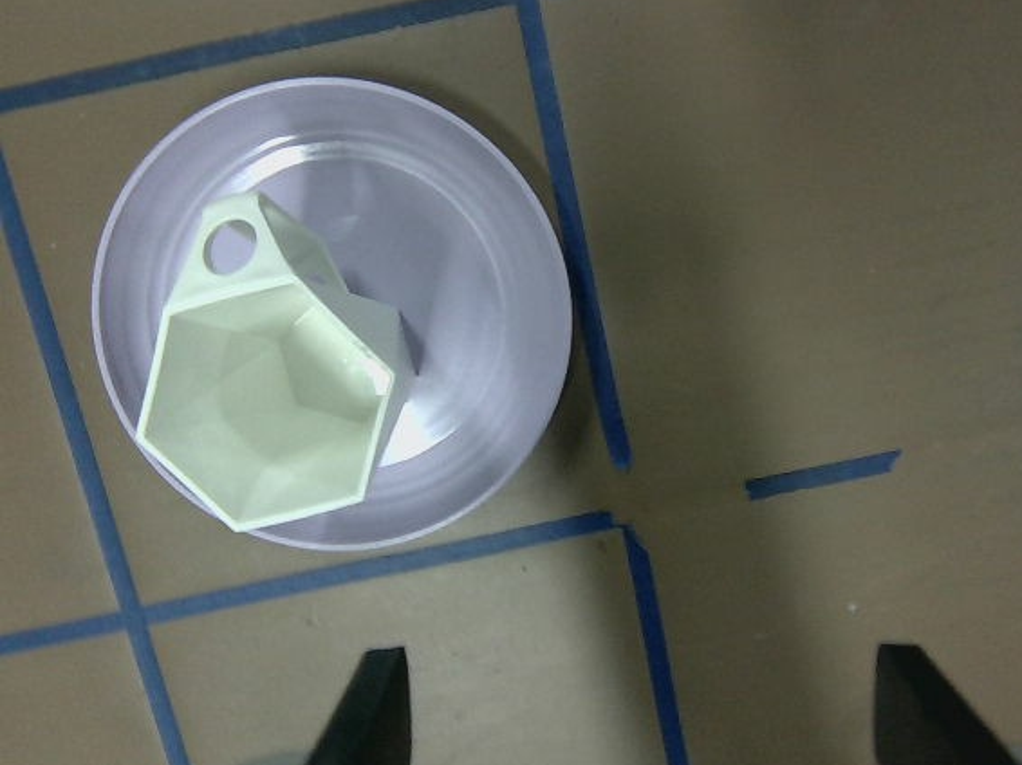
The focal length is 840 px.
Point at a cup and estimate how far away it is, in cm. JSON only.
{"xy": [273, 388], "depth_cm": 36.4}
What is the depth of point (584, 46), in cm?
36.2
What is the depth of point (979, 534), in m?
0.402
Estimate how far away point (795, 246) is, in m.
0.378
